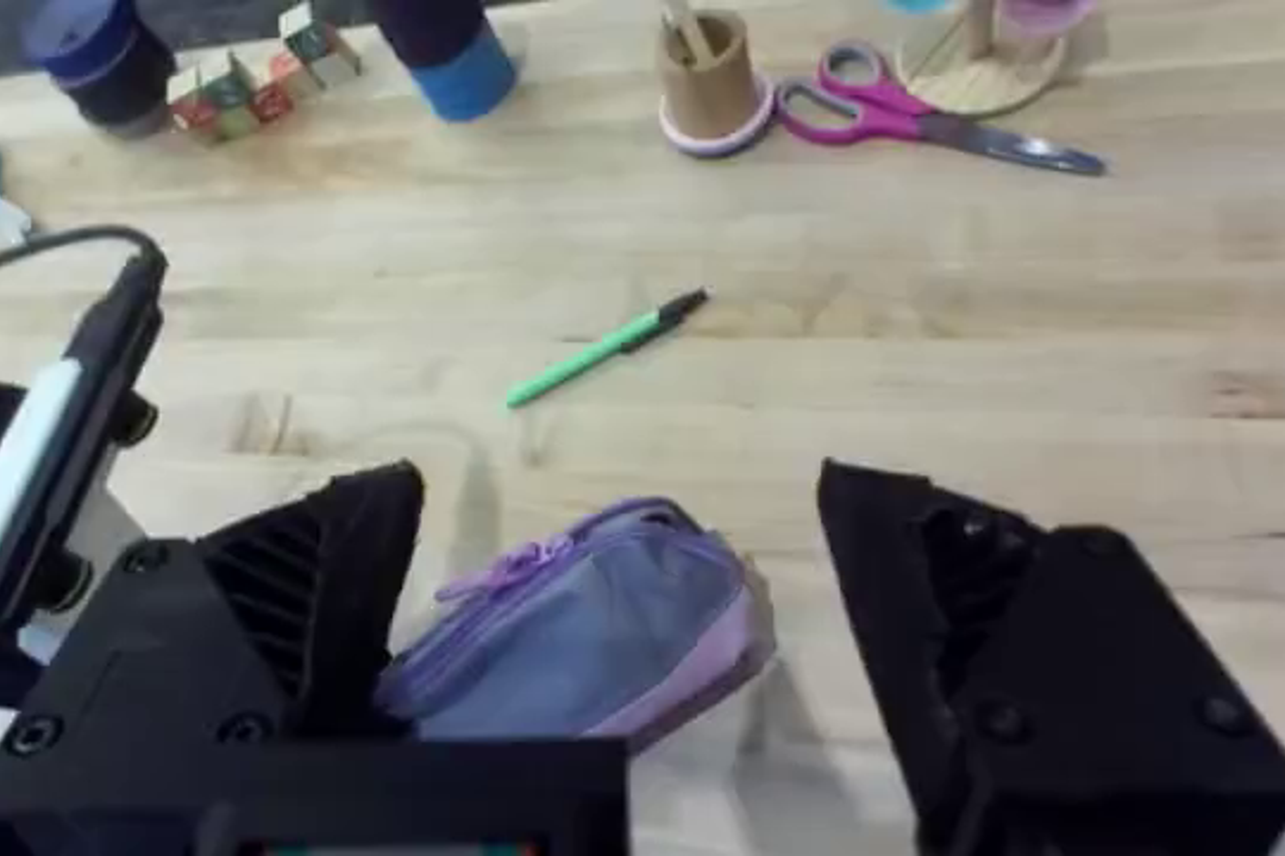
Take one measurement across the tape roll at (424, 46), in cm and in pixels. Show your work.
True span ≈ 6.6 cm
Opposite edges: (384, 34), (477, 34)
Span in pixels = 477 − 384 = 93 px
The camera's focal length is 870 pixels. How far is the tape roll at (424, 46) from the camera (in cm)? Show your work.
Depth = focal length × true span / span in pixels = 870 × 6.6 / 93 = 61.7 cm
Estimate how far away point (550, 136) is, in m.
0.65
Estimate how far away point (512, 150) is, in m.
0.66
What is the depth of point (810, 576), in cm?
46.6
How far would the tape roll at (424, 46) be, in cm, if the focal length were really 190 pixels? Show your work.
Depth = focal length × true span / span in pixels = 190 × 6.6 / 93 = 13.5 cm
